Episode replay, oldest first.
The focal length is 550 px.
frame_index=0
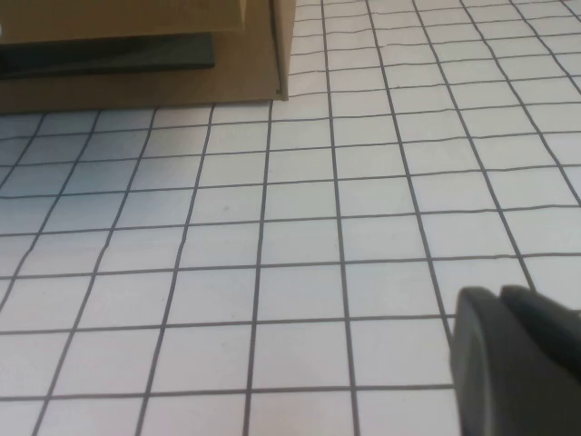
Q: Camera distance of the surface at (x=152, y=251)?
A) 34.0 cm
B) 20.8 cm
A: A) 34.0 cm
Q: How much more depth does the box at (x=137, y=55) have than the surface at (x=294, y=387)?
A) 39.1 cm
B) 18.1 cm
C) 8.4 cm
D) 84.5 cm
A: B) 18.1 cm
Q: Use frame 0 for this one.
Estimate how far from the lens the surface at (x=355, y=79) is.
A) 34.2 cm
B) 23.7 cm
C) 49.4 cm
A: C) 49.4 cm
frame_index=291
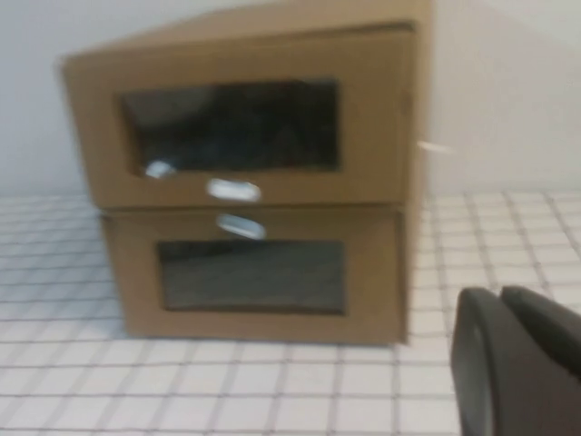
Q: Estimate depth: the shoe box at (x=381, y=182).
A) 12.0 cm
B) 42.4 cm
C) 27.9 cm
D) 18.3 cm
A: B) 42.4 cm
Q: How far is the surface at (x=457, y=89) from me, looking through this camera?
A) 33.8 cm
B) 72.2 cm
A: B) 72.2 cm
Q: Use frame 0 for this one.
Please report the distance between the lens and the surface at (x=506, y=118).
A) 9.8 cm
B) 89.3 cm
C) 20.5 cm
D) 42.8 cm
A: D) 42.8 cm
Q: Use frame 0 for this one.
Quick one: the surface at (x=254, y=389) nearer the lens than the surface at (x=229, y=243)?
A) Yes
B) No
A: A) Yes
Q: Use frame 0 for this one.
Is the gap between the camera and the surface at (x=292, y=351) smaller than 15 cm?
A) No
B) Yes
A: A) No
